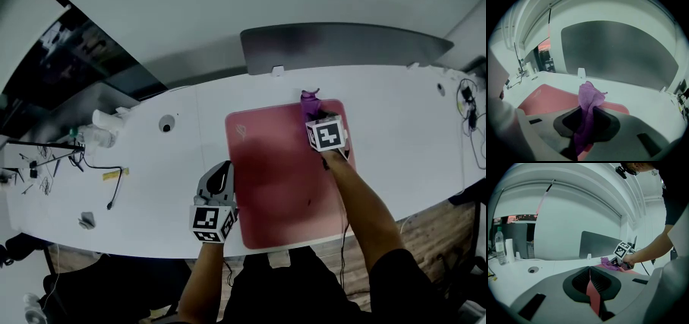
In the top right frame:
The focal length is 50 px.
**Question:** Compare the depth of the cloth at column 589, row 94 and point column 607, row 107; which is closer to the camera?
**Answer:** The cloth at column 589, row 94.

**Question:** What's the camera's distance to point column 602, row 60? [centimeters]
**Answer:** Roughly 17.4 centimeters from the viewpoint.

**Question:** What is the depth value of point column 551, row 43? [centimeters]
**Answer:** Roughly 42.4 centimeters.

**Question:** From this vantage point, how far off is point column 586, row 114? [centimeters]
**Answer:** Maybe 9.2 centimeters.

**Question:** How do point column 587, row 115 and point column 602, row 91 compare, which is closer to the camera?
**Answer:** Point column 587, row 115 sits closer.

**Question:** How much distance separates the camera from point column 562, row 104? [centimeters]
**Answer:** I'd estimate 12.8 centimeters.

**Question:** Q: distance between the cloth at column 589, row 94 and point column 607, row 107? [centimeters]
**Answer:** approx 7.3 centimeters

